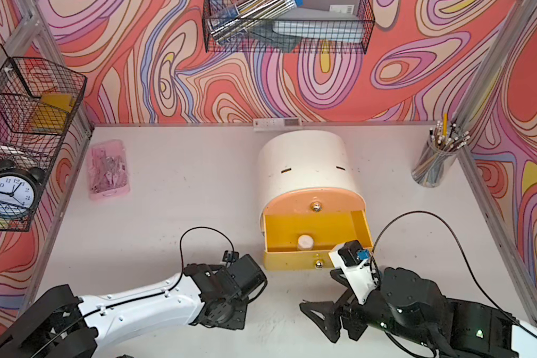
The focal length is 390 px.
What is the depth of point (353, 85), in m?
1.166
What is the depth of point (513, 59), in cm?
101.3
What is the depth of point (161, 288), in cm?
55.0
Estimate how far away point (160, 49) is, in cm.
106.7
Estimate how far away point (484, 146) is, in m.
1.153
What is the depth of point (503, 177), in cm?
105.2
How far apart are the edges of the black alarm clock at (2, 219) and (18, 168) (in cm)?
9.0
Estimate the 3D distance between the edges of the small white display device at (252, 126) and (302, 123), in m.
0.156
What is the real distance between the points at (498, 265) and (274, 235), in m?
0.553
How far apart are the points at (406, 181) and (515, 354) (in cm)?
64.7
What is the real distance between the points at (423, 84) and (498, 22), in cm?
23.6
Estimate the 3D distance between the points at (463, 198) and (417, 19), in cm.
49.9
